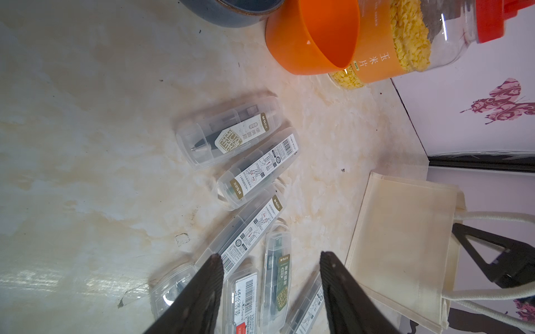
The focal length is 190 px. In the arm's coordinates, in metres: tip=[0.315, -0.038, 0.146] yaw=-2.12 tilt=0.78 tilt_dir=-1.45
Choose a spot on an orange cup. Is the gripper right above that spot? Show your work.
Orange cup: at (294, 36)
Going straight down, the gripper lands at: (193, 209)
Offset right in the picture ≈ 0.091 m
Offset up in the picture ≈ 0.174 m
Picture right, in the arm's axes = (cos(yaw), sin(yaw)) = (cos(-2.12), sin(-2.12)) = (-0.522, -0.853)
Picture up, in the arm's axes = (-sin(yaw), cos(yaw)) = (0.853, -0.522)
Move = offset right * picture right + offset up * picture up = 0.091 * (-0.522, -0.853) + 0.174 * (0.853, -0.522) = (0.101, -0.168) m
Goal = tip + move = (0.315, -0.038) + (0.101, -0.168) = (0.416, -0.206) m
Length of the move = sqrt(0.101^2 + (-0.168)^2) = 0.196 m
Lined up (within 0.02 m)? 0.196 >= 0.02, so no
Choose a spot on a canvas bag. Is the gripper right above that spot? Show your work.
Canvas bag: at (402, 260)
Going straight down, the gripper lands at: (193, 209)
Offset right in the picture ≈ 0.337 m
Offset up in the picture ≈ -0.125 m
Picture right, in the arm's axes = (cos(yaw), sin(yaw)) = (cos(-2.12), sin(-2.12)) = (-0.522, -0.853)
Picture up, in the arm's axes = (-sin(yaw), cos(yaw)) = (0.853, -0.522)
Move = offset right * picture right + offset up * picture up = 0.337 * (-0.522, -0.853) + (-0.125) * (0.853, -0.522) = (-0.283, -0.222) m
Goal = tip + move = (0.315, -0.038) + (-0.283, -0.222) = (0.032, -0.260) m
Length of the move = sqrt((-0.283)^2 + (-0.222)^2) = 0.360 m
Lined up (within 0.02 m)? 0.360 >= 0.02, so no
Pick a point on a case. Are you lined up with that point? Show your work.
Case: at (218, 137)
Going straight down, the gripper lands at: (193, 209)
Offset right in the picture ≈ 0.021 m
Offset up in the picture ≈ 0.071 m
Picture right, in the arm's axes = (cos(yaw), sin(yaw)) = (cos(-2.12), sin(-2.12)) = (-0.522, -0.853)
Picture up, in the arm's axes = (-sin(yaw), cos(yaw)) = (0.853, -0.522)
Move = offset right * picture right + offset up * picture up = 0.021 * (-0.522, -0.853) + 0.071 * (0.853, -0.522) = (0.050, -0.055) m
Goal = tip + move = (0.315, -0.038) + (0.050, -0.055) = (0.365, -0.093) m
Length of the move = sqrt(0.050^2 + (-0.055)^2) = 0.074 m
Lined up (within 0.02 m)? 0.074 >= 0.02, so no
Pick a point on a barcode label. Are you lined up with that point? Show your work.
Barcode label: at (288, 150)
Going straight down, the gripper lands at: (193, 209)
Offset right in the picture ≈ 0.121 m
Offset up in the picture ≈ 0.060 m
Picture right, in the arm's axes = (cos(yaw), sin(yaw)) = (cos(-2.12), sin(-2.12)) = (-0.522, -0.853)
Picture up, in the arm's axes = (-sin(yaw), cos(yaw)) = (0.853, -0.522)
Move = offset right * picture right + offset up * picture up = 0.121 * (-0.522, -0.853) + 0.060 * (0.853, -0.522) = (-0.012, -0.135) m
Goal = tip + move = (0.315, -0.038) + (-0.012, -0.135) = (0.303, -0.173) m
Length of the move = sqrt((-0.012)^2 + (-0.135)^2) = 0.136 m
Lined up (within 0.02 m)? 0.136 >= 0.02, so no
